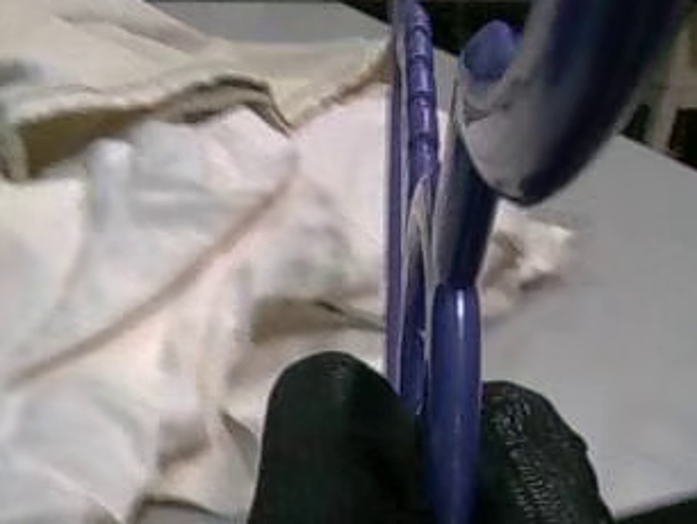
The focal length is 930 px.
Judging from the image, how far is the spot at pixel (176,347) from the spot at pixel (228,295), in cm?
2.3 cm.

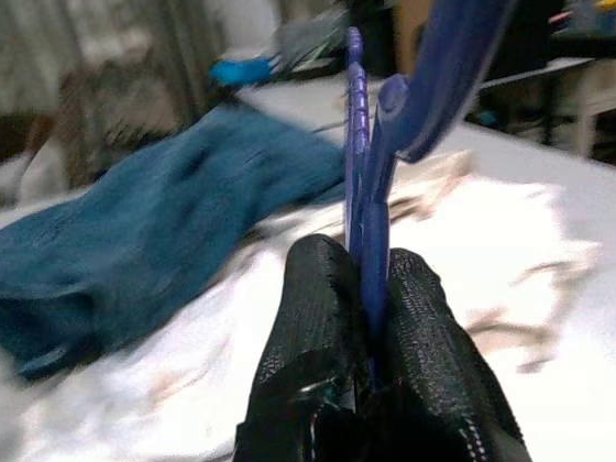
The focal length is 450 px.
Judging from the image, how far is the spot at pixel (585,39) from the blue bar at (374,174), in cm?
104.9 cm.

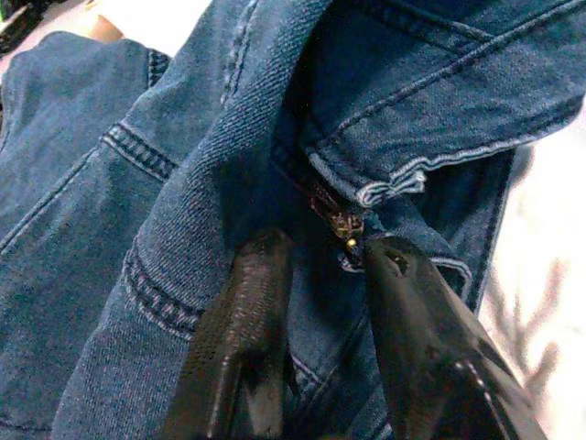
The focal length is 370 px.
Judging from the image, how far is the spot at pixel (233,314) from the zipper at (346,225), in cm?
4.7 cm.

